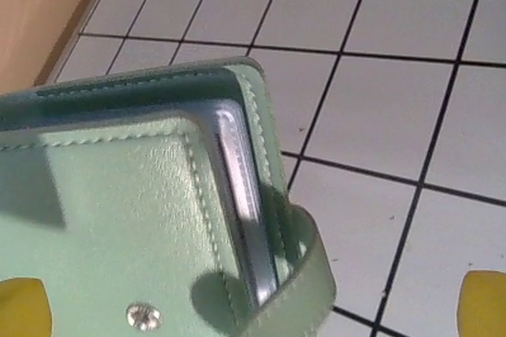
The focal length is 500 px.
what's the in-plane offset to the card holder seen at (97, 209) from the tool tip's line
1.2 inches to the left / 0.4 inches up
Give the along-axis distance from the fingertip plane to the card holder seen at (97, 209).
about 0.6 inches
